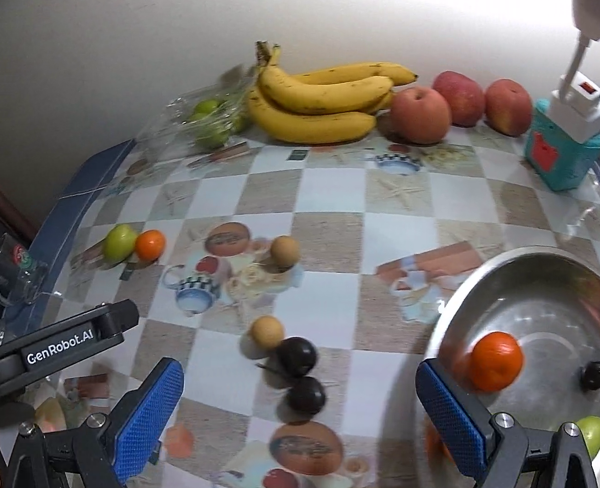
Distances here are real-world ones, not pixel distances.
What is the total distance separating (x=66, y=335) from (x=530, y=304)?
30.8 cm

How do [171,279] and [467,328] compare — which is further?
[171,279]

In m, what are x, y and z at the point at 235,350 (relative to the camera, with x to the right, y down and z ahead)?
(-0.051, 0.084, 0.209)

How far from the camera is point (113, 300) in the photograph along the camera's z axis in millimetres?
271

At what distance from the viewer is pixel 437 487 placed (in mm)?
102

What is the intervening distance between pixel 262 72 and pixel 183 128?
0.133 metres

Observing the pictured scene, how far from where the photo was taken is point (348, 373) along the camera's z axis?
18.1cm

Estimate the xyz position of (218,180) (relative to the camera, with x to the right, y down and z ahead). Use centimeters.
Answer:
(-9.9, -8.0, 33.3)

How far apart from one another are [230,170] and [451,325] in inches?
11.61

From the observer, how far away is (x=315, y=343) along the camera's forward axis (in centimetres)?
19.9

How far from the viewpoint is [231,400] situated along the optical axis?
185 mm

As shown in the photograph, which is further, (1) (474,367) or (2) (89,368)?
(2) (89,368)

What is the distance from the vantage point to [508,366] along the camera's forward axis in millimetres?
126

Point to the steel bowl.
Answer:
(543, 259)

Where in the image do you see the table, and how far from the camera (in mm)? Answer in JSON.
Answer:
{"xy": [336, 185], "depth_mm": 280}

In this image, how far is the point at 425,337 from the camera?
182mm

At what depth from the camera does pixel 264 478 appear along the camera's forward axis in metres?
0.145

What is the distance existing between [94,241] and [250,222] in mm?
266
